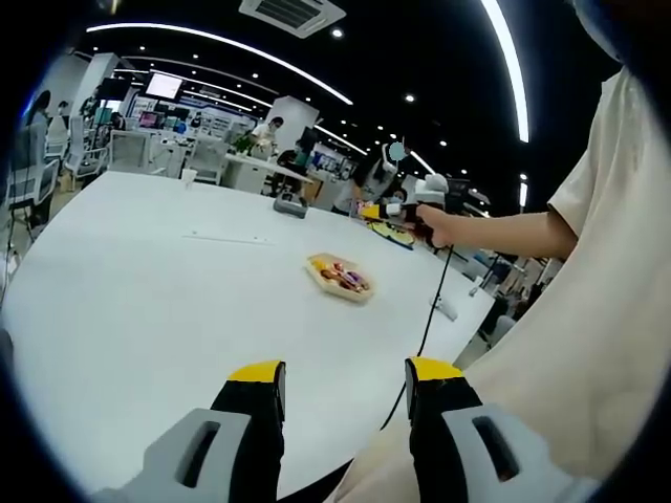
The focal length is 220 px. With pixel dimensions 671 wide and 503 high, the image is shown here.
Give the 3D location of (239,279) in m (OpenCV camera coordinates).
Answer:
(-0.219, 0.045, 0.439)

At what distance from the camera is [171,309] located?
274 mm

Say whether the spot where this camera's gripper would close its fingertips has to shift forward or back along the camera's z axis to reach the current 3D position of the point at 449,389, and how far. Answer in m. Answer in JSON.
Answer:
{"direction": "back", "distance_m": 0.053}

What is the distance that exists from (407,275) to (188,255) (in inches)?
34.23

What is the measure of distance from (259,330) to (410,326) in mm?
408

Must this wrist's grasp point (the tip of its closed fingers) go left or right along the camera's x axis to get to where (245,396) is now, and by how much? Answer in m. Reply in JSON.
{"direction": "left", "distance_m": 0.036}

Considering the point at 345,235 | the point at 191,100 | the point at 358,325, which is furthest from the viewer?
the point at 191,100

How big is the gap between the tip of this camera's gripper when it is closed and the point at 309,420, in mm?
197

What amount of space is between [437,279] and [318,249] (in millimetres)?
765

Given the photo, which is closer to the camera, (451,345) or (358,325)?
(358,325)

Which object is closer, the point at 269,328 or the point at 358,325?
the point at 269,328

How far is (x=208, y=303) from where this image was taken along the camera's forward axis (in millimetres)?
333

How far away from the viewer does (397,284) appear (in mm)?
825

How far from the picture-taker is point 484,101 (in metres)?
2.099

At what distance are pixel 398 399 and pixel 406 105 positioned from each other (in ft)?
15.366

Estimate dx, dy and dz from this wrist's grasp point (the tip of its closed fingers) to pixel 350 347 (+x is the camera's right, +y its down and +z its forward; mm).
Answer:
(19, 120, 279)

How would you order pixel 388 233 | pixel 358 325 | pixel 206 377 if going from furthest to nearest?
pixel 388 233 > pixel 358 325 > pixel 206 377

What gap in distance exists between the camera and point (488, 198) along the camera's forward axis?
15.557ft

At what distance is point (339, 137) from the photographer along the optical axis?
549.6 cm

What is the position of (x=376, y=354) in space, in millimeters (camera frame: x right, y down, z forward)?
(70, 193, 413)

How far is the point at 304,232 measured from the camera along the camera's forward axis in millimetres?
904

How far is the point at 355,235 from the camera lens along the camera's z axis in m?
1.247

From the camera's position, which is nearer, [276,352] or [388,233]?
[276,352]

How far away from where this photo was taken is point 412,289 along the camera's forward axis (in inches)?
33.28

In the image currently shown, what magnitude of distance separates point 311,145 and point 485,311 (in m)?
3.897

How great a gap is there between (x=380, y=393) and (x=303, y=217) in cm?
91.0

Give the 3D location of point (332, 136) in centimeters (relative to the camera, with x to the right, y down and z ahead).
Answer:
(-25.1, -336.0, 550.8)
